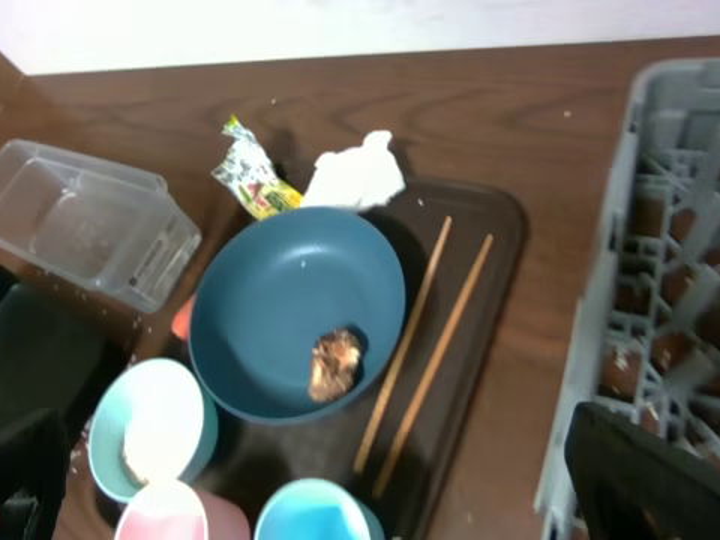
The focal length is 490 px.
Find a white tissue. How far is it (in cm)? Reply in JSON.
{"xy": [359, 179], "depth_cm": 49.3}
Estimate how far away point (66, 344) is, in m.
0.563
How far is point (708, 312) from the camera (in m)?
0.346
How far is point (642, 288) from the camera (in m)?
0.364
